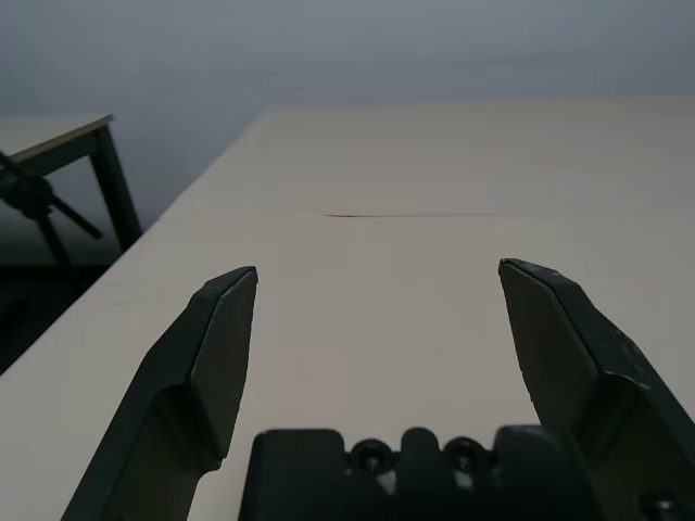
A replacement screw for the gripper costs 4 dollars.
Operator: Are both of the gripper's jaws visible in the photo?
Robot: Yes, both are visible.
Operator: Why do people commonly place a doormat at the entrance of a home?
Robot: It allows visitors to wipe dirt and moisture from their shoes before entering.
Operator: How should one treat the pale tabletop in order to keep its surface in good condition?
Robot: Avoid dragging hard or sharp items across it.
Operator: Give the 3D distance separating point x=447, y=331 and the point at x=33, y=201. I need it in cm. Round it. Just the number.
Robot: 50
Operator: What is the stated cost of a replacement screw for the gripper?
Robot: 4 dollars
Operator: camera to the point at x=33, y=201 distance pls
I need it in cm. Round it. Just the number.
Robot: 50
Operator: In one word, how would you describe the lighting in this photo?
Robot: Dim
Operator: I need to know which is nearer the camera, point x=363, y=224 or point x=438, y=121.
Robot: point x=363, y=224
